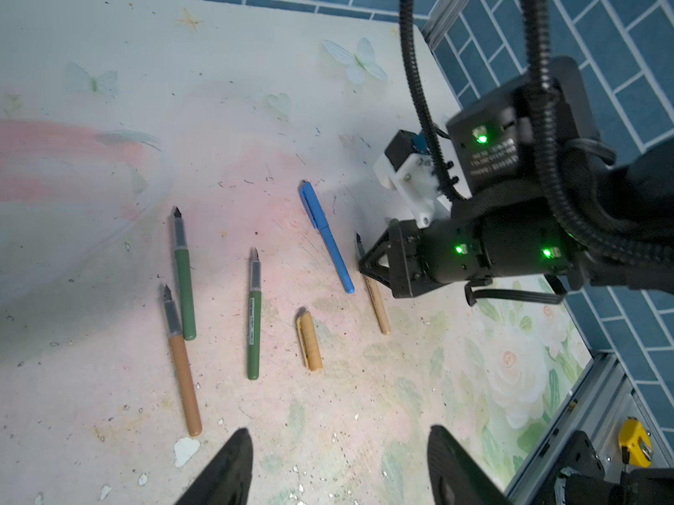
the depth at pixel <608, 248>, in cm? 14.1 cm.
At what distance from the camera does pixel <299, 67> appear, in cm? 42.1 cm.
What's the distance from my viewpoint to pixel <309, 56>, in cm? 43.7 cm.
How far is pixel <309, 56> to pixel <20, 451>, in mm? 500 mm.
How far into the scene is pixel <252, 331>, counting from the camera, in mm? 267 mm.
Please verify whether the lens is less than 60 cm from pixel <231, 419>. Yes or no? Yes.
